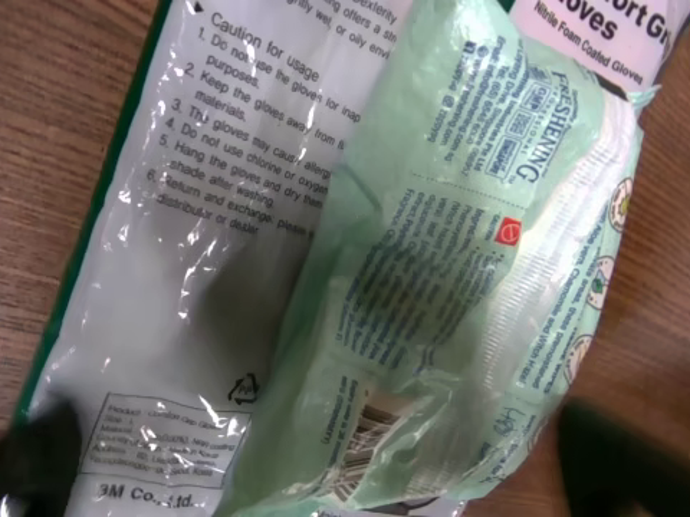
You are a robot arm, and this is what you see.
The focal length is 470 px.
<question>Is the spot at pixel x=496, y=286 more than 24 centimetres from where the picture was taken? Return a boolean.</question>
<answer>False</answer>
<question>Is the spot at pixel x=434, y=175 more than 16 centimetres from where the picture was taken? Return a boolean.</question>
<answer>False</answer>
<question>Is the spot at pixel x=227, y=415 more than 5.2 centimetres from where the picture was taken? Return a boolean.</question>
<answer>True</answer>
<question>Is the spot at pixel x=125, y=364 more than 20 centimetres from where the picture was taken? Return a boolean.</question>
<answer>False</answer>
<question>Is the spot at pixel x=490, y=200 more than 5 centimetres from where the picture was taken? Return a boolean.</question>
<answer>True</answer>
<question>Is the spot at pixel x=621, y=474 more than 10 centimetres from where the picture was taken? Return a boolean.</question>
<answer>False</answer>
